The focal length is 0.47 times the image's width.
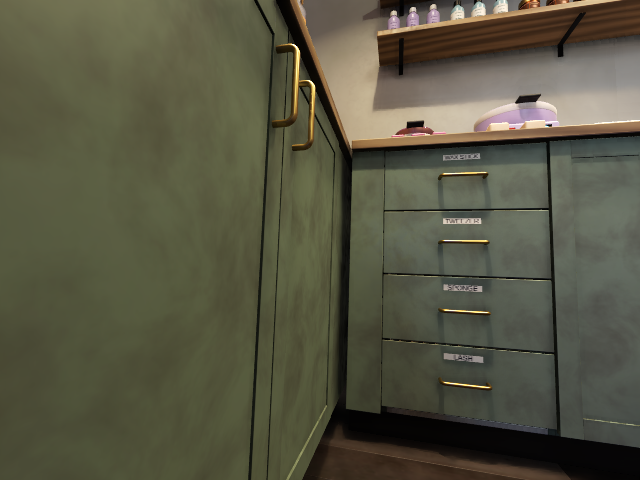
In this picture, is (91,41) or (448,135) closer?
(91,41)

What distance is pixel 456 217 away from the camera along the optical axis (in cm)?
89.0

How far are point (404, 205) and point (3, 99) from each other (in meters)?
0.884

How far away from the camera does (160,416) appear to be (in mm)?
234

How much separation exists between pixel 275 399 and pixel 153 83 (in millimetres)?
413

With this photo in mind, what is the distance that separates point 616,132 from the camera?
31.40 inches

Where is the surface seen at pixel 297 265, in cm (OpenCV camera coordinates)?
(-4.0, 4.5, 55.3)

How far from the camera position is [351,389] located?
2.983ft

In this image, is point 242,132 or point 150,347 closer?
point 150,347

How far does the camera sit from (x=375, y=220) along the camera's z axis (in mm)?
944

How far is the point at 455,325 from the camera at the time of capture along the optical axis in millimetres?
862

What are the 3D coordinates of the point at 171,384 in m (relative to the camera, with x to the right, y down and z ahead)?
(-0.117, 0.114, 0.245)

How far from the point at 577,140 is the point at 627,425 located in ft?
2.358

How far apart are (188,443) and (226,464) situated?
3.45 inches

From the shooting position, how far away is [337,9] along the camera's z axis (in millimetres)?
1578

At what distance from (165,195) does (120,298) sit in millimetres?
81

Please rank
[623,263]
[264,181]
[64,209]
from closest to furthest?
[64,209]
[264,181]
[623,263]

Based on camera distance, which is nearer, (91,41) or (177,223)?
(91,41)

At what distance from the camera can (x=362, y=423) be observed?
956 millimetres

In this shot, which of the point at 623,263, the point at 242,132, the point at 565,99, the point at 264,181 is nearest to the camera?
the point at 242,132

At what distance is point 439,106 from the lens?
140.5 centimetres

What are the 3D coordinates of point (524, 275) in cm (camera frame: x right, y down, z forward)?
(55.0, 9.5, 83.4)

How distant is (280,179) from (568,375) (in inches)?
34.34
